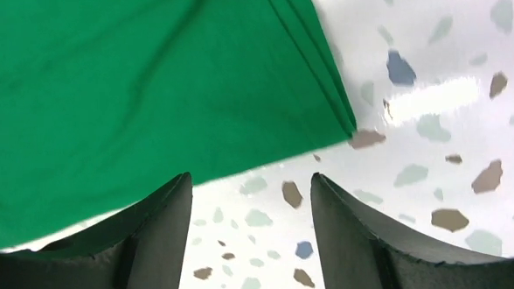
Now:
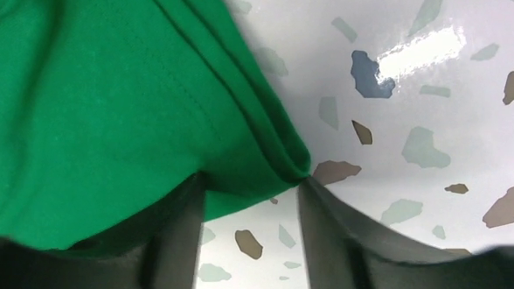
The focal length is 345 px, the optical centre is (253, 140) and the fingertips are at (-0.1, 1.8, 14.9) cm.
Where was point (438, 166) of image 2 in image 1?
[441, 140]
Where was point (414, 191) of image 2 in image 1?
[423, 158]
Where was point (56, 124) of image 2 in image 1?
[171, 79]
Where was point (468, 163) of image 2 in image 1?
[464, 140]
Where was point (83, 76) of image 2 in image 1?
[202, 45]
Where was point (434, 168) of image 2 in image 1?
[438, 142]
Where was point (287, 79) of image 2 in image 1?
[343, 65]
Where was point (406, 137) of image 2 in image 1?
[420, 116]
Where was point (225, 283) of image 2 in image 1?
[267, 228]
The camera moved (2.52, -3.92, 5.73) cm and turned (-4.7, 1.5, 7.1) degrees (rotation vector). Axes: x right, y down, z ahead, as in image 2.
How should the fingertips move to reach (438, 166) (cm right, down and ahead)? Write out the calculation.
Same point in image 1: (441, 140)
Lens distortion: small
Without the rotation = (441, 140) rotated by (4.7, -1.5, -7.1) degrees = (427, 89)
Shift in y = 89 - 166 = -77 px
Pixels from centre = 89 - 140 = -51 px
Depth = (focal length * move down - pixels from centre * move ahead) / shift = (345 * (-3.92) - (-51) * 5.73) / (-77) = (-1352.4 - (-292.23)) / (-77) = -1060.17 / (-77) = 13.8 cm
Right of the camera = (x - centre x) * depth / focal length = (438 - 253) * 13.8 / 345 = 7.4 cm
Down from the camera = (y - centre y) * depth / focal length = (166 - 140) * 13.8 / 345 = 1.0 cm
Offset = (right, down, depth) - fingertips = (7.4, 1.0, 13.8) - (-0.1, 1.8, 14.9) = (7.5, -0.8, -1.1) cm
Is that point where the fingertips would close? no
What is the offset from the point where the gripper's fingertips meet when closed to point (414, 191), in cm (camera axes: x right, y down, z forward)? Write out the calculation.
Same point in image 1: (423, 158)
Lens distortion: small
Without the rotation = (423, 158) rotated by (4.7, -1.5, -7.1) degrees = (411, 109)
Shift in y = 109 - 191 = -82 px
Pixels from centre = 109 - 140 = -31 px
Depth = (focal length * move down - pixels from centre * move ahead) / shift = (345 * (-3.92) - (-31) * 5.73) / (-82) = (-1352.4 - (-177.63)) / (-82) = -1174.77 / (-82) = 14.3 cm
Right of the camera = (x - centre x) * depth / focal length = (414 - 253) * 14.3 / 345 = 6.7 cm
Down from the camera = (y - centre y) * depth / focal length = (191 - 140) * 14.3 / 345 = 2.1 cm
Offset = (right, down, depth) - fingertips = (6.7, 2.1, 14.3) - (-0.1, 1.8, 14.9) = (6.8, 0.3, -0.6) cm
Is that point where the fingertips would close? no
